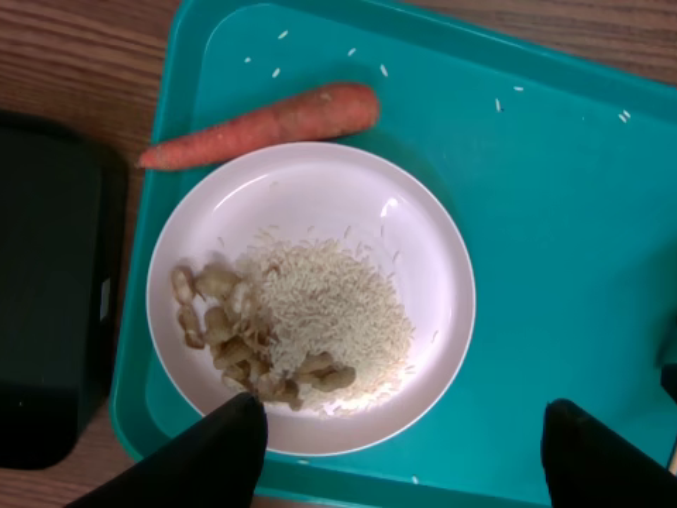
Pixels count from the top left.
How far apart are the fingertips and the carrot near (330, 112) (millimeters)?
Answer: It measures 182 mm.
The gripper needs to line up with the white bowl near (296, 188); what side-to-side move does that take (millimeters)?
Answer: 62 mm left, more or less.
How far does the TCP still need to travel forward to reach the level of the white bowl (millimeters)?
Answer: Approximately 181 mm.
